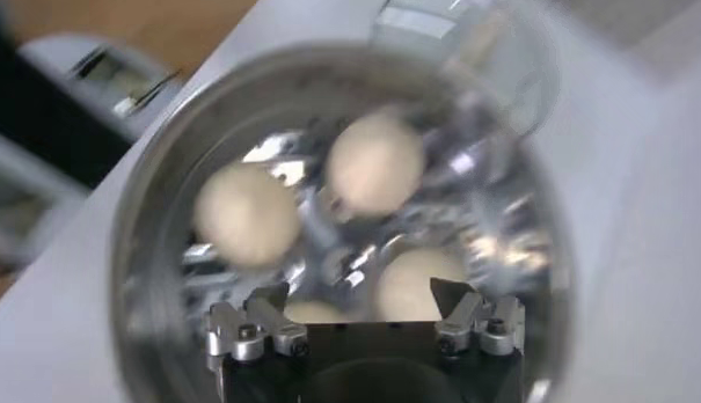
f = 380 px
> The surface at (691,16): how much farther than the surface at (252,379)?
Around 57.4 cm, I think.
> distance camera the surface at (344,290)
The depth is 29.5 cm.
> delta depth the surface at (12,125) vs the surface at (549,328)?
Around 44.3 cm, I think.
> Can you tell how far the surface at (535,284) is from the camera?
About 27.5 cm from the camera.
